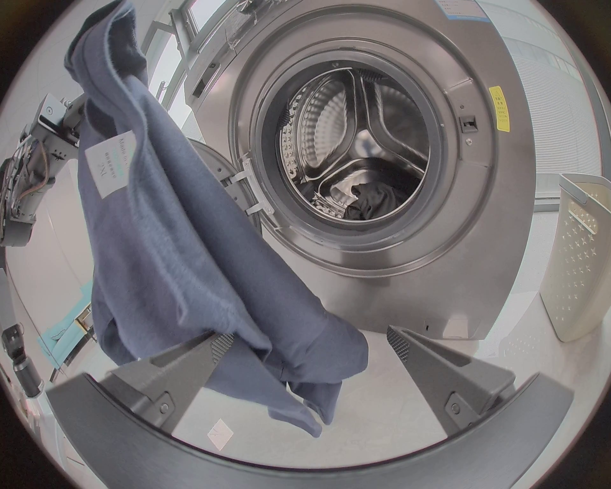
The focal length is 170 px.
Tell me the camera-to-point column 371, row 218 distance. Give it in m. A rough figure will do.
0.34 metres.
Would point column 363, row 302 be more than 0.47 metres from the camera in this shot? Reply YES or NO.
NO.
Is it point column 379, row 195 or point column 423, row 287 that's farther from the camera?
Point column 379, row 195.
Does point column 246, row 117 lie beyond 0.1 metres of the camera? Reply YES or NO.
YES.
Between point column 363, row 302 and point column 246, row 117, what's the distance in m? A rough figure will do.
0.47 metres.
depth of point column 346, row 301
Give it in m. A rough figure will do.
0.40 metres.
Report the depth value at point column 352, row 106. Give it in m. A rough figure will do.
0.38 metres.
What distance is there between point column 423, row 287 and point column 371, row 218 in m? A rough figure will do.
0.18 metres.
